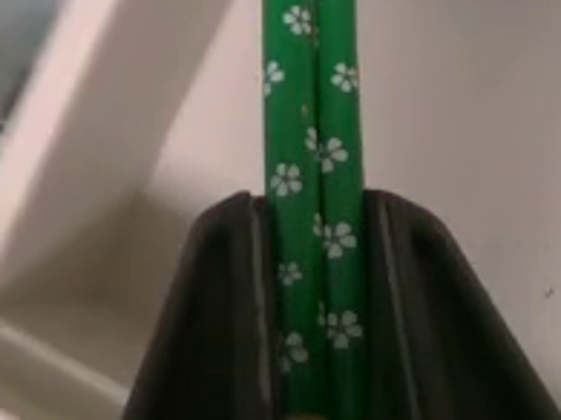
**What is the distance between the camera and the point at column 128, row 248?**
~19 inches

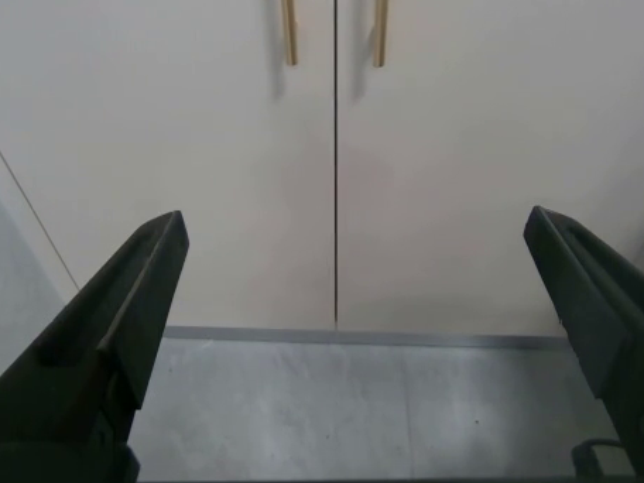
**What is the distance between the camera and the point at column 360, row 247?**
~26 inches

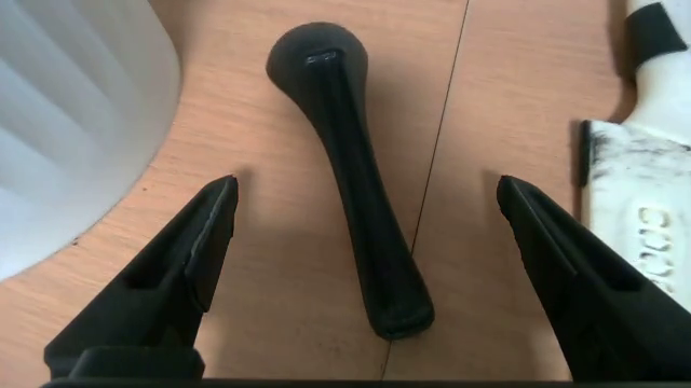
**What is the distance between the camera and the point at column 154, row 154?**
~6 inches

